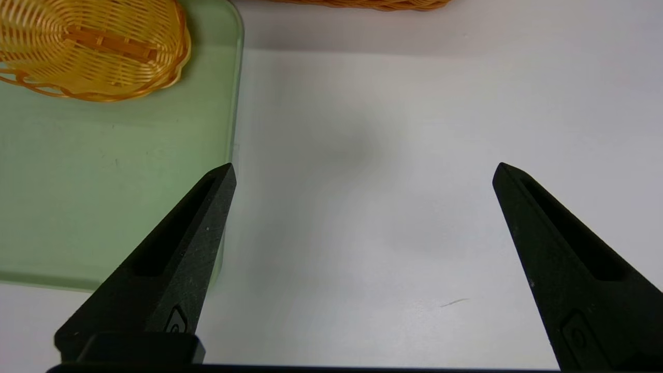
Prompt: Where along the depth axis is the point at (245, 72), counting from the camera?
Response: 30cm.

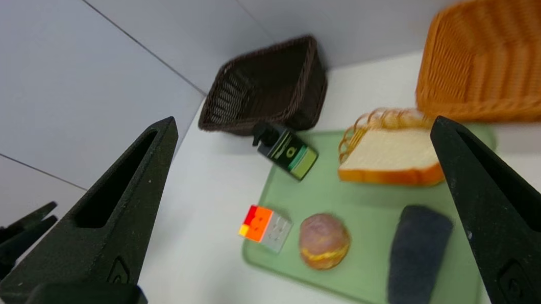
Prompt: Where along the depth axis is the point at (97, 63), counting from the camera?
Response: 82cm.

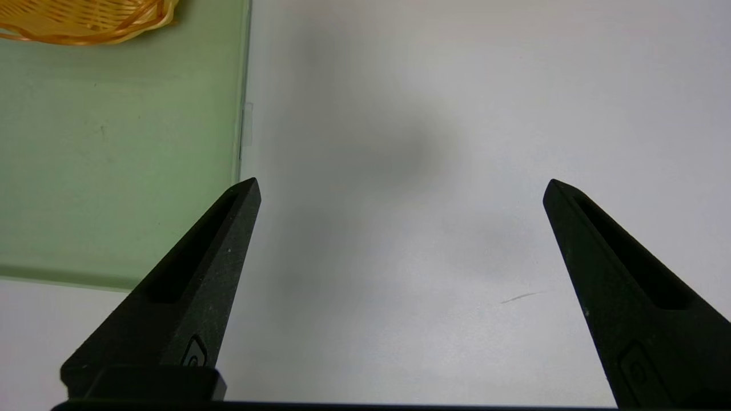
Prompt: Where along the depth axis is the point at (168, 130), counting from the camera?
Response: 27cm.

